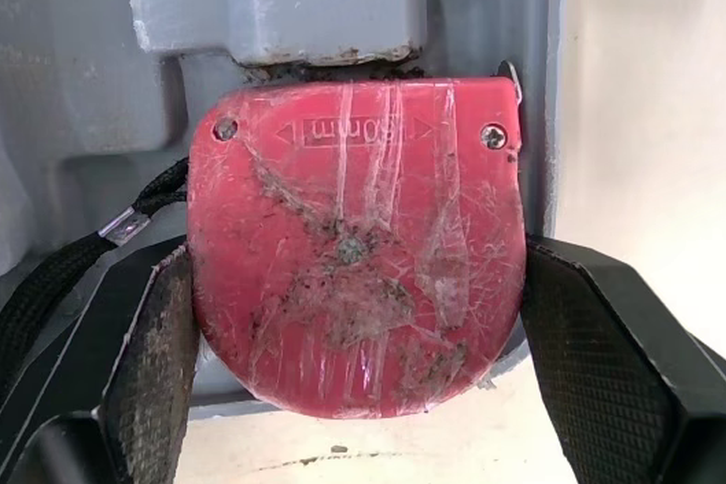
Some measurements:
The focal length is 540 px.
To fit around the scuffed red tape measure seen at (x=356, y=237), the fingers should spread 5.4 centimetres.
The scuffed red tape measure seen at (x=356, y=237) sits 8.7 centimetres from the camera.
